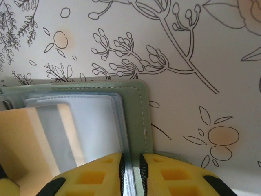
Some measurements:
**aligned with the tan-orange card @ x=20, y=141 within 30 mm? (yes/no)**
no

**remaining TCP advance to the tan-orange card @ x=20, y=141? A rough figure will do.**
For the fingertips to be even with the tan-orange card @ x=20, y=141, the arm must advance 1 cm.

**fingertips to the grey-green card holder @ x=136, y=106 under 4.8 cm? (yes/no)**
yes

